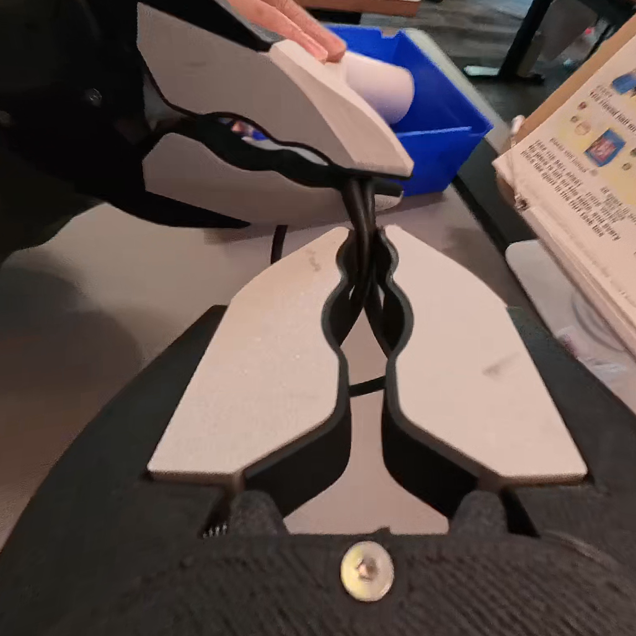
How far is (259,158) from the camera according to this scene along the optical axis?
152 mm

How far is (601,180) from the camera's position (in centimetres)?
33.2

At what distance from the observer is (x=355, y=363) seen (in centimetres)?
38.3

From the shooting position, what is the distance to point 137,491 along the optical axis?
2.69 inches

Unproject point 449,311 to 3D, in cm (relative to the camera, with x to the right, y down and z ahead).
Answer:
(2.8, -0.2, 9.2)

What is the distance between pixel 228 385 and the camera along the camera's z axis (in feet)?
0.267

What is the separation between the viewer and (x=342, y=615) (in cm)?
5.1

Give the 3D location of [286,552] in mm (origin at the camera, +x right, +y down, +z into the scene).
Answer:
(-3, 26, 57)

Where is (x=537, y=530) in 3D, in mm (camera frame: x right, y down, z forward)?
(29, 27, 59)

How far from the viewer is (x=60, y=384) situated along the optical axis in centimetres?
33.8

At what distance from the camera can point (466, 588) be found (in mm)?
52

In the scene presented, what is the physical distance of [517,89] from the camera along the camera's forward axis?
2.234m
